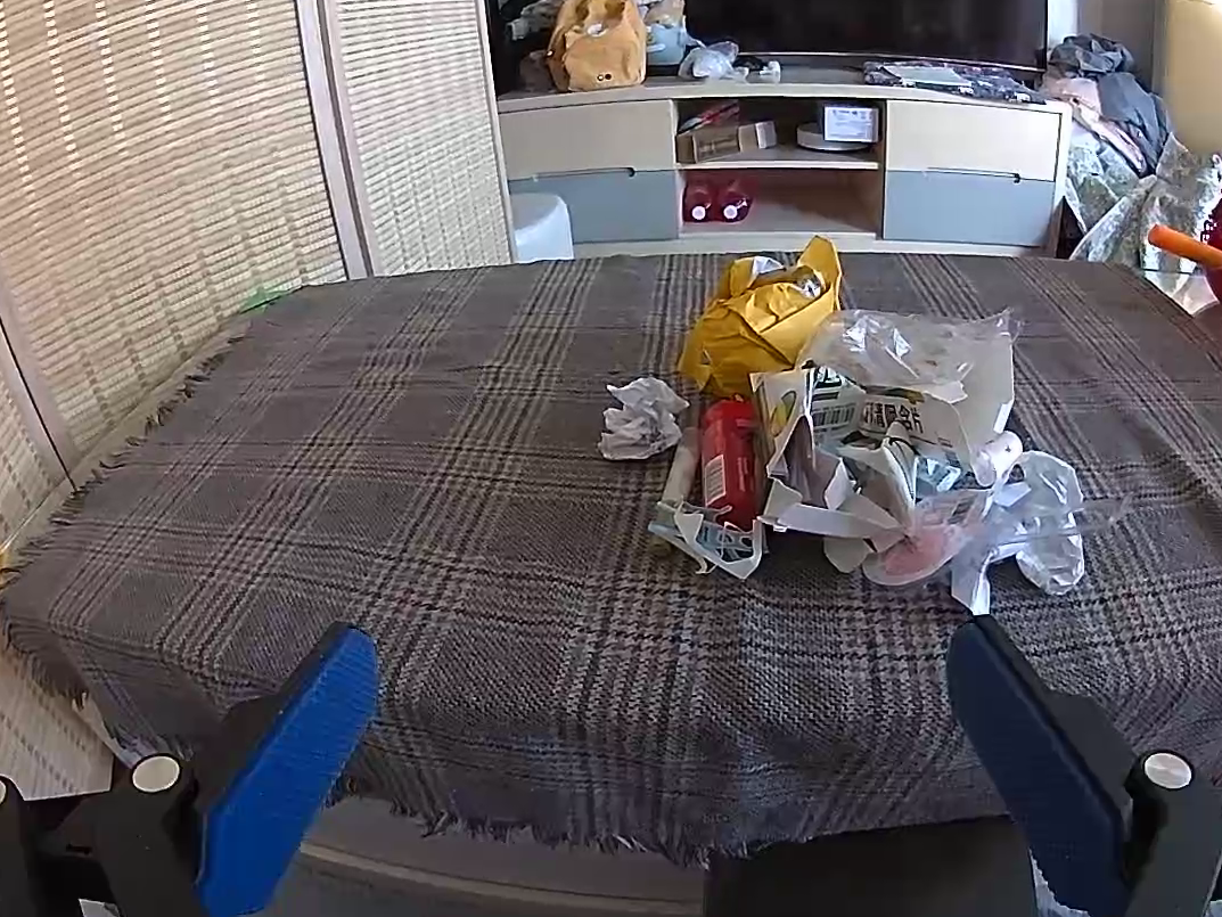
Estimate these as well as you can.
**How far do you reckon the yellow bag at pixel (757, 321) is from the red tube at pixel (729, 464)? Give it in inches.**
3.7 in

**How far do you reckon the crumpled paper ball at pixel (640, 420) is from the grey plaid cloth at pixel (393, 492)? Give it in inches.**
6.2 in

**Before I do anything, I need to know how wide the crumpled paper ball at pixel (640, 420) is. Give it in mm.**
46 mm

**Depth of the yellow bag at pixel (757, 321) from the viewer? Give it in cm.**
40.7 cm

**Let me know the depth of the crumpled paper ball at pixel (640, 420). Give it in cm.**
40.6 cm

